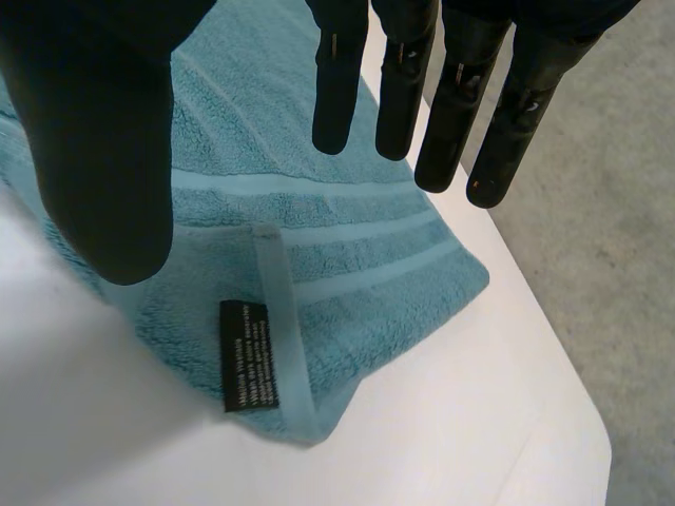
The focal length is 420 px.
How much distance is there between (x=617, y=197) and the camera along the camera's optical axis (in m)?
0.546

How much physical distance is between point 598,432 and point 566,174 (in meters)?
0.354

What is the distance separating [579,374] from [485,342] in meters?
0.279

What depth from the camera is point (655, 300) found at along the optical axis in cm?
53.5

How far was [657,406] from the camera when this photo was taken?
0.547 metres

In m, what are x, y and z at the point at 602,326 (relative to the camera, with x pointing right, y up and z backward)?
(0.375, -0.107, -0.574)

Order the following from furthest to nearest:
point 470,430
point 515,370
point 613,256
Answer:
point 613,256 > point 515,370 > point 470,430

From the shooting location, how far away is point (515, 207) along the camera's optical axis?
0.624m

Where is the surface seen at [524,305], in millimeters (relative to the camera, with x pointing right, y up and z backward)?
(263, -77, -569)

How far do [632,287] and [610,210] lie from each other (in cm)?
10.6

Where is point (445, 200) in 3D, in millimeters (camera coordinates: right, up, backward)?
(144, 63, -535)

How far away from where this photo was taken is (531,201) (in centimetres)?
61.0

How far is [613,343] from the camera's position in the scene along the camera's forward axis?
568 millimetres

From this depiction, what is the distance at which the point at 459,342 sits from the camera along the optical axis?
1.262ft

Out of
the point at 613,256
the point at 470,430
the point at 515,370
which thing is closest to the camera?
the point at 470,430

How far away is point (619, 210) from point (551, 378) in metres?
0.242

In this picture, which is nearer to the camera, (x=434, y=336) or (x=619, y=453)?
(x=434, y=336)

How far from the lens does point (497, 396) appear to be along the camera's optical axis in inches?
15.44

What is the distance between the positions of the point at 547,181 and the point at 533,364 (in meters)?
0.264

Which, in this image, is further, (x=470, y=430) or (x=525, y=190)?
(x=525, y=190)

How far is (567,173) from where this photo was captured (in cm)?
57.8

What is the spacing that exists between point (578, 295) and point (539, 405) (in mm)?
209

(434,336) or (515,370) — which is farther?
(515,370)
